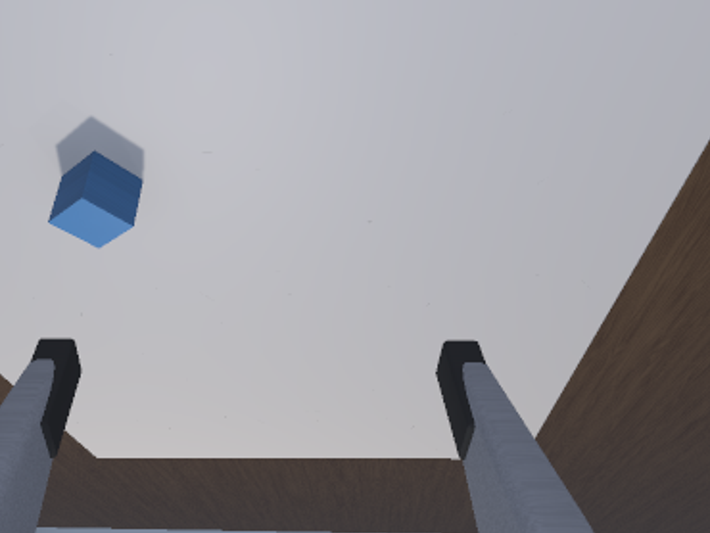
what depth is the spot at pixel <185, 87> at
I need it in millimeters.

304

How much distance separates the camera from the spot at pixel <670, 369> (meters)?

2.208

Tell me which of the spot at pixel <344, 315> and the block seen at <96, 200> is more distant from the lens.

spot at pixel <344, 315>

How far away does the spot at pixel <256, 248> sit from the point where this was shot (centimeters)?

42.2

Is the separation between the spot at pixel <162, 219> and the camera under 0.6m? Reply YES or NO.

YES

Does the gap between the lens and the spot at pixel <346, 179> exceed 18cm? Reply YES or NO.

YES

